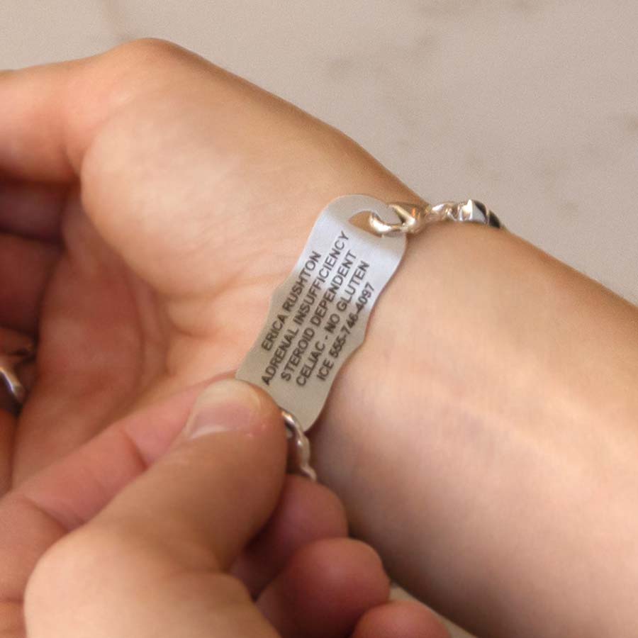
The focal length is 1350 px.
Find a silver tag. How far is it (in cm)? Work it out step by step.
Location: (322, 308)
Edge pixels: (277, 403), (377, 199)
Size in the image = √((377 - 277)² + (403 - 199)²) = 227 px
Physical size ≈ 4.2 cm
Depth = focal length · physical size / size in the image = 1350 · 4.2 / 227 = 25.0 cm
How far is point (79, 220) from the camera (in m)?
0.30
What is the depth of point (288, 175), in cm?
26.5
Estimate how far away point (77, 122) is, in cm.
28.2
